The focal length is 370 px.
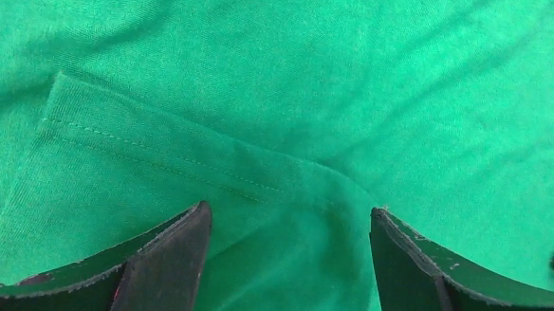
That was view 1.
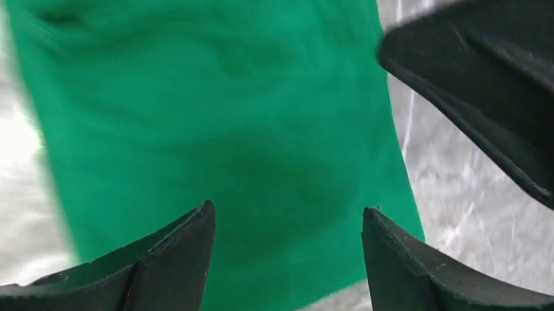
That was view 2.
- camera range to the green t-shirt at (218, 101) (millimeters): 210
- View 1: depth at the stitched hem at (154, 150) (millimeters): 133
